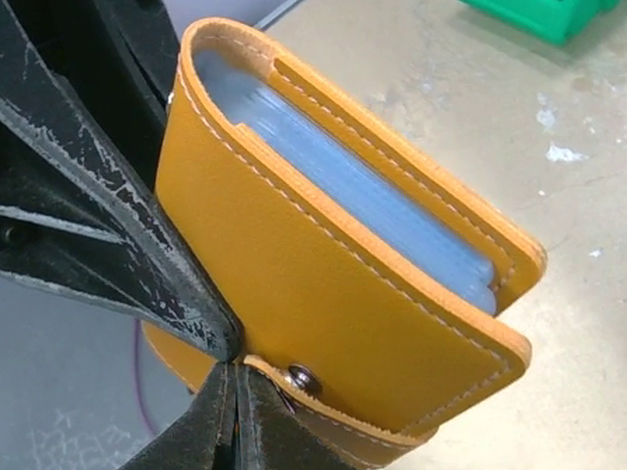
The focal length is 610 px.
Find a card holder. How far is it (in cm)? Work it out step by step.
Position in the image: (404, 354)
Endpoints: (167, 131), (494, 392)
Size in pixels = √((494 - 167)² + (392 - 131)²) = 418 px
Real size ≈ 7.2 cm
Depth = focal length · real size / size in pixels = 610 · 7.2 / 418 = 10.5 cm
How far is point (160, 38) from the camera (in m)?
0.142
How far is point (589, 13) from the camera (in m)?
0.482
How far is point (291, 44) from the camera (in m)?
0.654
